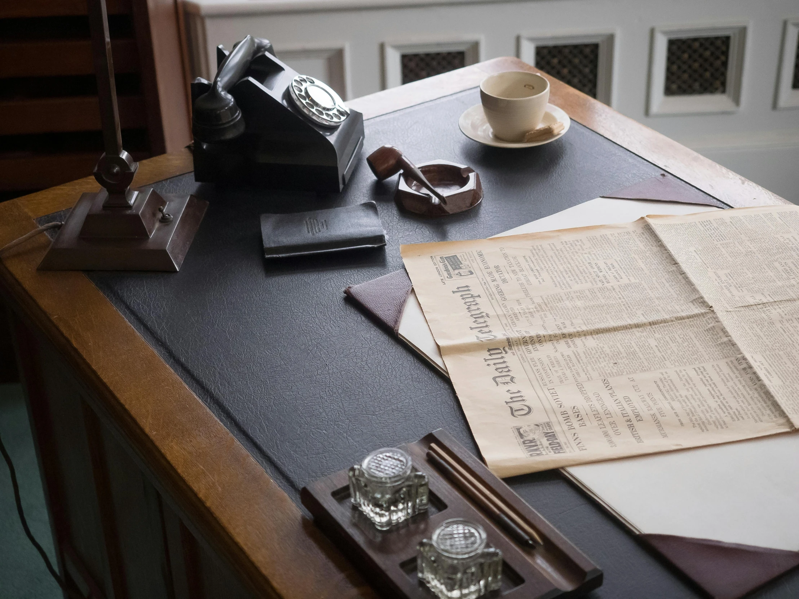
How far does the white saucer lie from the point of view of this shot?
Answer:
1.78 m
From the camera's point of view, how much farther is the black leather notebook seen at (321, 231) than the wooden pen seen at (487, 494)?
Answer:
0.34 m
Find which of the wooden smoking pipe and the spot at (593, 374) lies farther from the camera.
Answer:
The wooden smoking pipe
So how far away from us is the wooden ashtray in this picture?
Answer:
1.69 m
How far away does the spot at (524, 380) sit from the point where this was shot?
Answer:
1.36 m
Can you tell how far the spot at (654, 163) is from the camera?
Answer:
1.72 m
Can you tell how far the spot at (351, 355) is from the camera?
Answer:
1.41 m
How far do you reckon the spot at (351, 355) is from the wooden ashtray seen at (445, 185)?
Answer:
0.37 m
